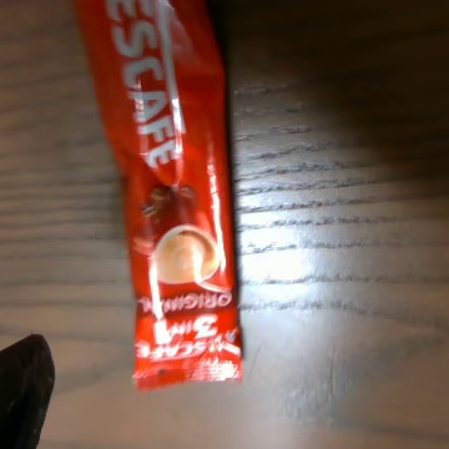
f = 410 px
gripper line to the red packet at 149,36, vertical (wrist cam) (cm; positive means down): -7.1
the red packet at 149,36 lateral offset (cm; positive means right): -1.8
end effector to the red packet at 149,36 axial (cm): 0.9
